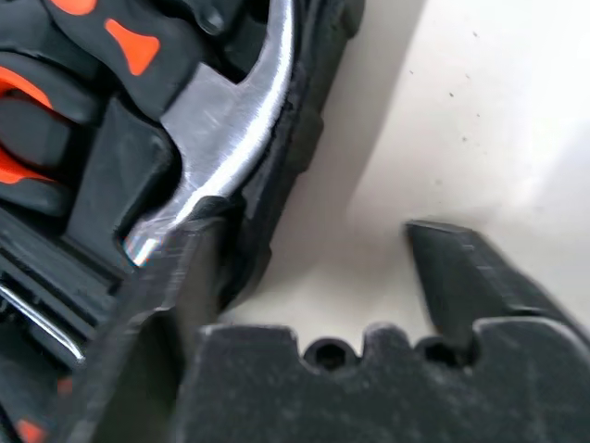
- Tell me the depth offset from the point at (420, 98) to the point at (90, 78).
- 21 mm
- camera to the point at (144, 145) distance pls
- 113 mm
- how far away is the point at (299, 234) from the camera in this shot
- 114 mm
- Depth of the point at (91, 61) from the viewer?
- 124 mm
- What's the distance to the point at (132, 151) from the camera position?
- 115 mm
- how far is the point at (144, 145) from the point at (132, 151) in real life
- 5 mm
